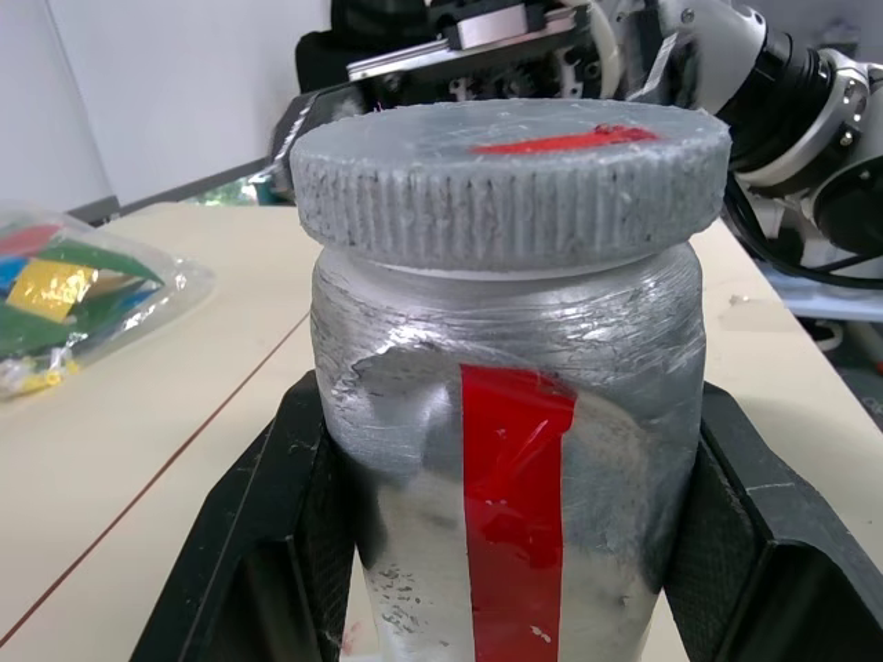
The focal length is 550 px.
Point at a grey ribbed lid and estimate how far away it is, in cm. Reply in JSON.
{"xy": [639, 192], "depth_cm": 5.3}
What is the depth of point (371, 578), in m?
0.079
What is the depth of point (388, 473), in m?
0.065
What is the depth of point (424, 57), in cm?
14.4
